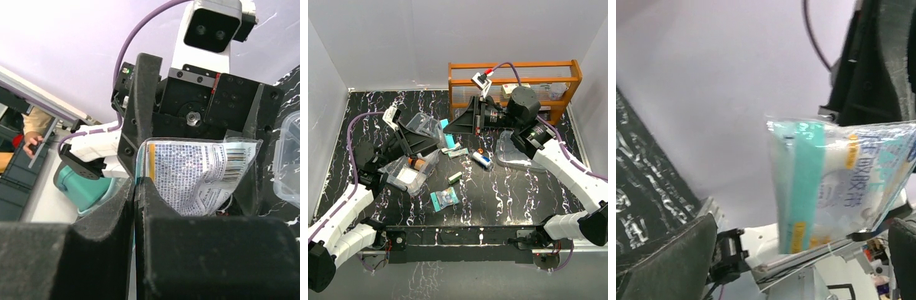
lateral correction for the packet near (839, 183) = right
